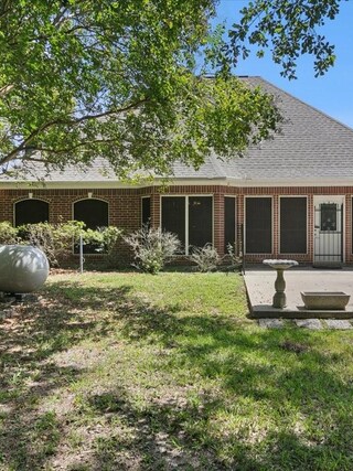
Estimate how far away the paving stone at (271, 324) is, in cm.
637.5
